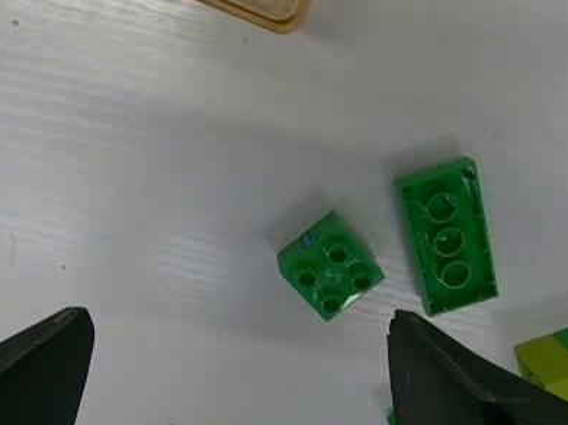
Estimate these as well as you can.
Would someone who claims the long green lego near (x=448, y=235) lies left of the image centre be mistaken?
yes

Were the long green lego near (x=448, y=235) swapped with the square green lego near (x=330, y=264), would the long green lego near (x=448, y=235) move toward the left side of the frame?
yes

